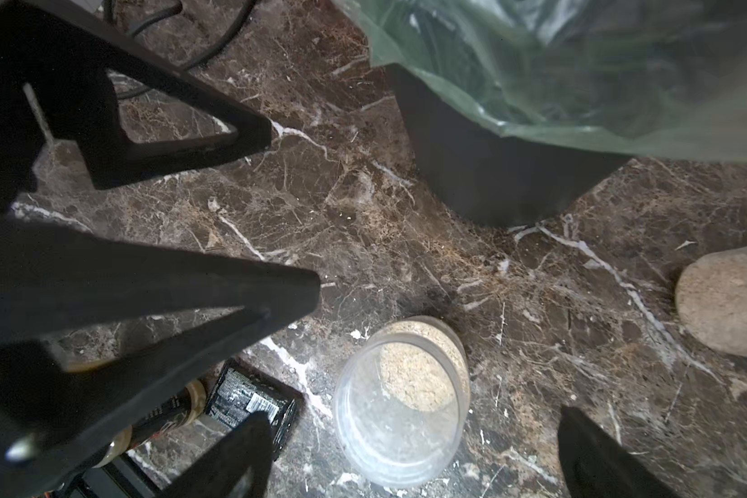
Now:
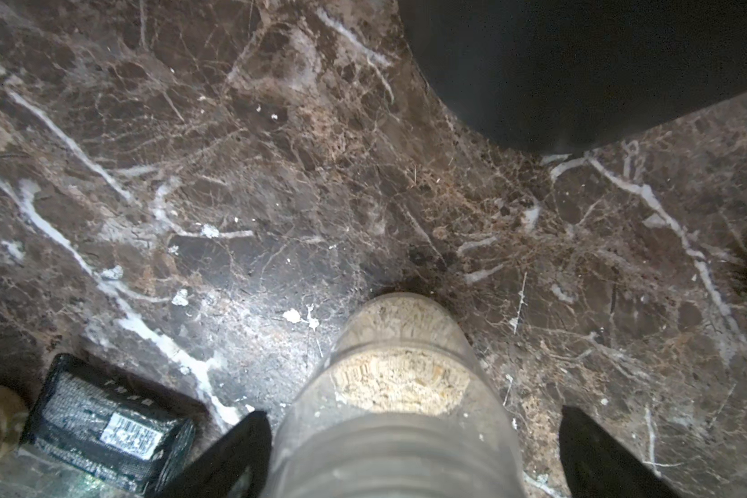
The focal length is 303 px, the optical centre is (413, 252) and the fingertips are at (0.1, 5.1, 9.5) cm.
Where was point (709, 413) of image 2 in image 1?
[663, 409]
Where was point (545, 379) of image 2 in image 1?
[526, 379]
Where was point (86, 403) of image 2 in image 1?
[241, 386]
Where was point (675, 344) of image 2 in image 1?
[623, 352]
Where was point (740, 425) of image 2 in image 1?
[693, 420]
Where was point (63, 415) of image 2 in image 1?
[228, 392]
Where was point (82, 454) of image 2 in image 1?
[235, 418]
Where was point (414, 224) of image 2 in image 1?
[429, 274]
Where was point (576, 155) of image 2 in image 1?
[530, 225]
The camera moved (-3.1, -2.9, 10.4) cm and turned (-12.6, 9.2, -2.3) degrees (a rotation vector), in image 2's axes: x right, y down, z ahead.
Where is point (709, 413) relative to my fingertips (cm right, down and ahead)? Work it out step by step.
In image 1: (663, 409)
Lens distortion: small
Without the rotation = (663, 409) rotated by (12.6, -9.2, 2.3) degrees = (571, 328)
Parallax in x = 571 − 709 = -138 px
Pixels from centre = 571 − 413 = 158 px
Depth = (focal length × move right − pixels from centre × move ahead) / parallax = (303 × (-3.1) − 158 × 10.4) / (-138) = (-939.3 − 1643.2) / (-138) = -2582.5 / (-138) = 18.7 cm
Right of the camera ≈ 18.3 cm
Down from the camera ≈ 9.3 cm
Offset = (right, down, depth) − fingertips = (18.3, 9.3, 18.7) − (0.1, 5.1, 9.5) = (18.2, 4.2, 9.2) cm
Between the fingers? no
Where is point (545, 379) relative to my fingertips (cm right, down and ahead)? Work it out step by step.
In image 1: (526, 379)
Lens distortion: small
Without the rotation = (526, 379) rotated by (12.6, -9.2, 2.3) degrees = (465, 306)
Parallax in x = 465 − 545 = -80 px
Pixels from centre = 465 − 413 = 52 px
Depth = (focal length × move right − pixels from centre × move ahead) / parallax = (303 × (-3.1) − 52 × 10.4) / (-80) = (-939.3 − 540.8) / (-80) = -1480.1 / (-80) = 18.5 cm
Right of the camera ≈ 8.0 cm
Down from the camera ≈ 7.2 cm
Offset = (right, down, depth) − fingertips = (8.0, 7.2, 18.5) − (0.1, 5.1, 9.5) = (7.9, 2.1, 9.0) cm
Between the fingers? no
